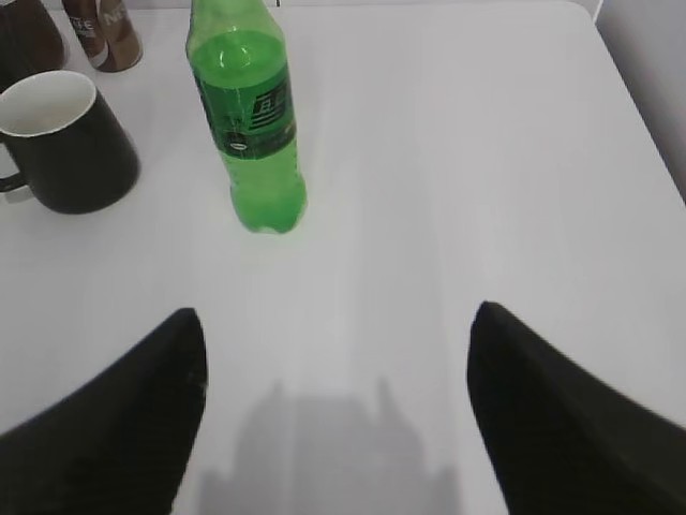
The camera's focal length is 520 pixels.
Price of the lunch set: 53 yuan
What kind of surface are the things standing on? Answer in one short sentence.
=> They are standing on a smooth white tabletop.
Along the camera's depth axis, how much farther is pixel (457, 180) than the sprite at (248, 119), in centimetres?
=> 12cm.
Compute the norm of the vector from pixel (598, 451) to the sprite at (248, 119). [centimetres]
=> 30cm.
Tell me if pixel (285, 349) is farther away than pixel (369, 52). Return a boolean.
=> False
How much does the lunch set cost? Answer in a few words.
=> 53 yuan
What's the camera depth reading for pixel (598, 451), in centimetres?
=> 7cm.
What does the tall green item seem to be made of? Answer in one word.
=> Plastic
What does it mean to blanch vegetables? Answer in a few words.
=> Boil briefly, then cool quickly
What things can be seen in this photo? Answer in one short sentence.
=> There is a green bottle, a dark mug with a pale inside, some brown containers at the top left, and two dark gripper fingers.
